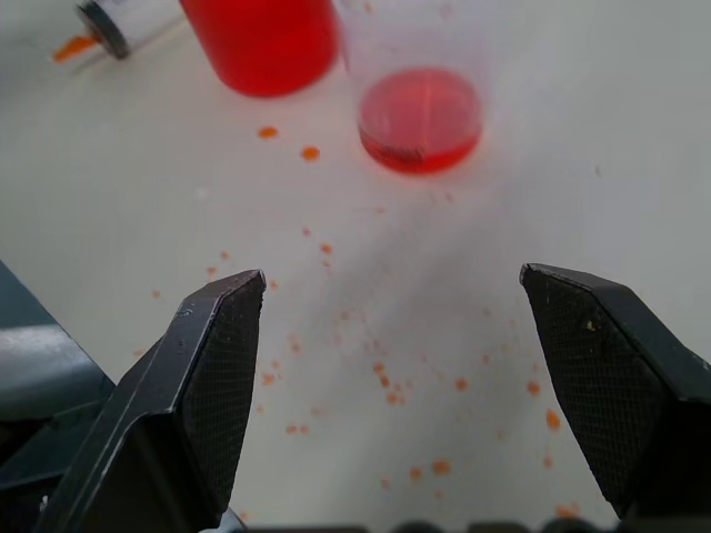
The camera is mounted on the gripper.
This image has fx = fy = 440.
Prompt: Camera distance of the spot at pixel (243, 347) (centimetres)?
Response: ~8.6 cm

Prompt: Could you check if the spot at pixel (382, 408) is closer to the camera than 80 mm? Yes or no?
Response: No

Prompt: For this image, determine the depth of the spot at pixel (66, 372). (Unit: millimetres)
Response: ~411 mm

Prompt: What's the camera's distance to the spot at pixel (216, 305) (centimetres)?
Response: ~7.5 cm

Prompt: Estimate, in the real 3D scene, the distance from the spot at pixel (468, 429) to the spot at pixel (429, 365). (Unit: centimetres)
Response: ~2.8 cm

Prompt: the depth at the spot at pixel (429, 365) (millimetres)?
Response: ~178 mm

